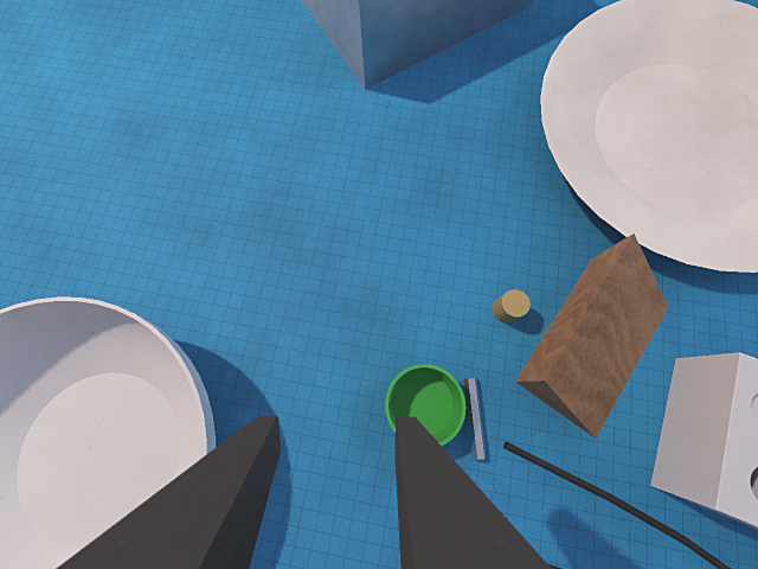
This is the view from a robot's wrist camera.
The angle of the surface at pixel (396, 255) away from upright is 90 deg.
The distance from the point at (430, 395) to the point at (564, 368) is 7.6 cm.
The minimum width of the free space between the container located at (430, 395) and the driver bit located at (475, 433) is 0.6 cm.
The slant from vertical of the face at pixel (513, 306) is 89 deg.
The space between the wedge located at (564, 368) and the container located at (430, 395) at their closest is 3.7 cm.
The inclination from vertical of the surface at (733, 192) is 90 deg.
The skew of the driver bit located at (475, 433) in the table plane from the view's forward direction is 0 deg.
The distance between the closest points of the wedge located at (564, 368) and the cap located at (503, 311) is 2.0 cm.
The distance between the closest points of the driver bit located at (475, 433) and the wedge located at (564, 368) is 2.4 cm.
